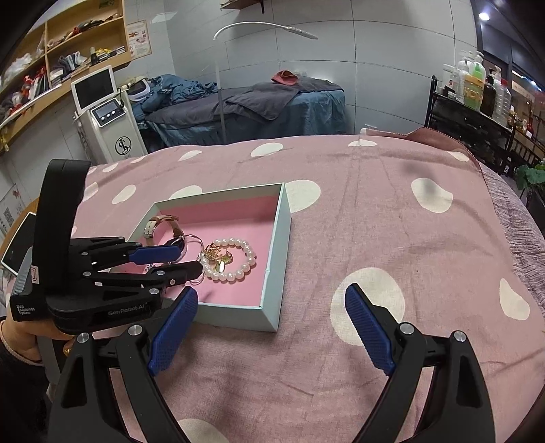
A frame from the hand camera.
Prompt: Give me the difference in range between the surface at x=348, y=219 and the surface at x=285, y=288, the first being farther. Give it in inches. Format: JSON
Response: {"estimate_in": 1.7}

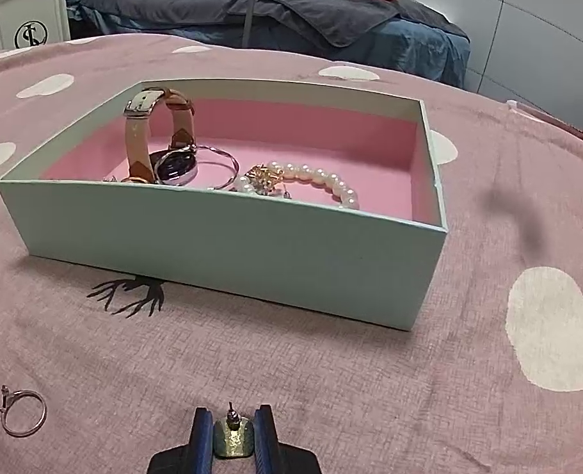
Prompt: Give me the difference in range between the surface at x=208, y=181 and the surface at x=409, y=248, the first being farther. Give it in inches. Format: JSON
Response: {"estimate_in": 4.3}

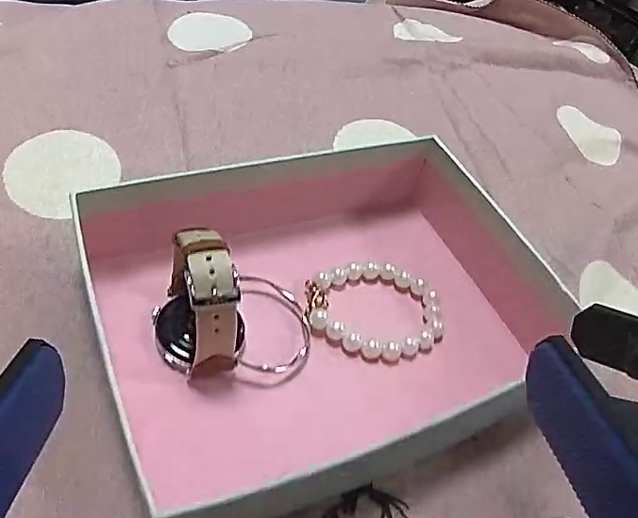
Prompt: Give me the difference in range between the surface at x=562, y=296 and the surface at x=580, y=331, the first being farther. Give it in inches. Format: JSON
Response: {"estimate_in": 3.2}

